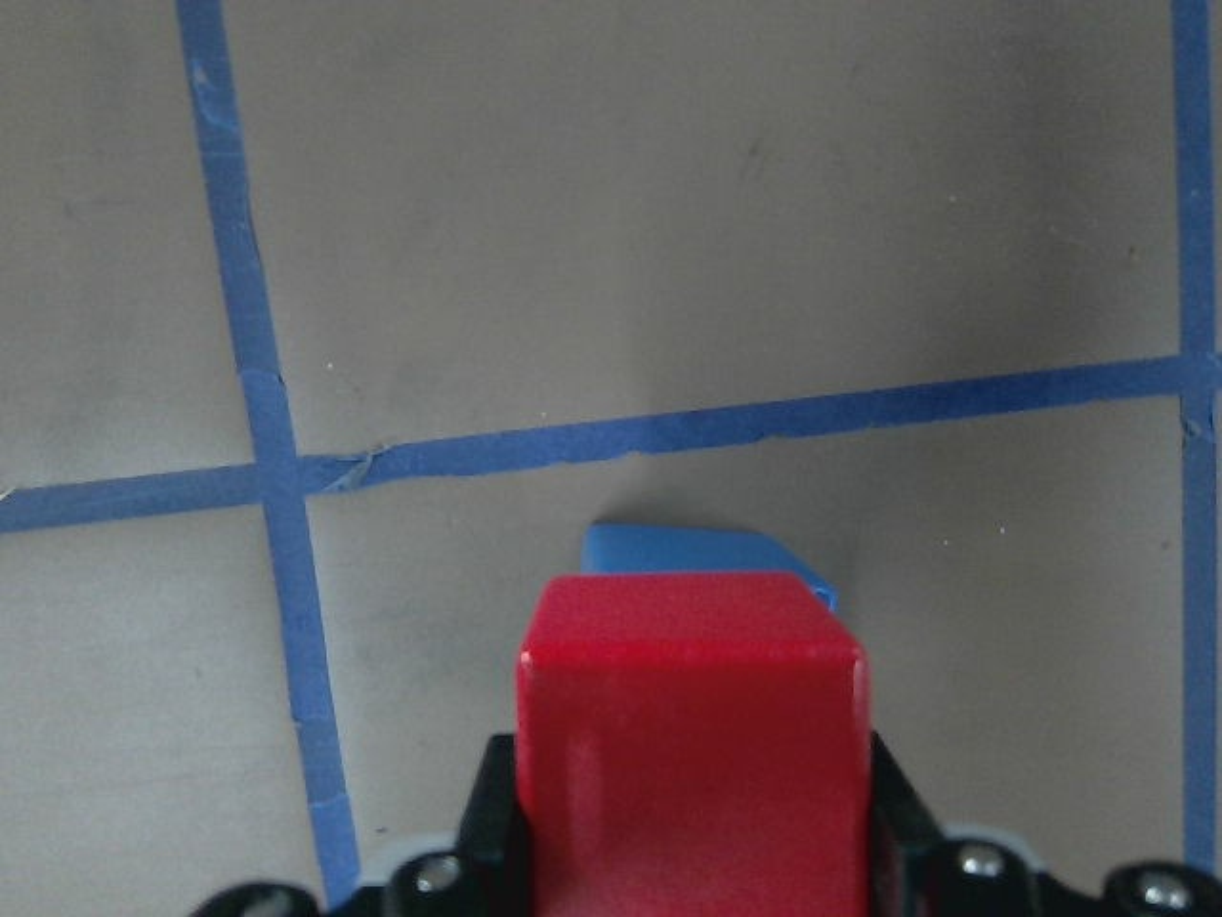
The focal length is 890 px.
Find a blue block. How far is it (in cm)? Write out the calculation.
Position in the image: (695, 551)
Edges: (585, 538), (817, 575)
Span in pixels = sqrt((817 - 585)**2 + (575 - 538)**2) = 235 px
Real span ~ 5.9 cm
Distance from the camera = focal length * real span / span in pixels = 890 * 5.9 / 235 = 22.3 cm
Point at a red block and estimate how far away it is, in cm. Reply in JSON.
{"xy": [692, 747], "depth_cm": 12.4}
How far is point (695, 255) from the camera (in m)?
0.21
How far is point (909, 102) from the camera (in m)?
0.21
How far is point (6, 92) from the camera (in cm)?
19.8
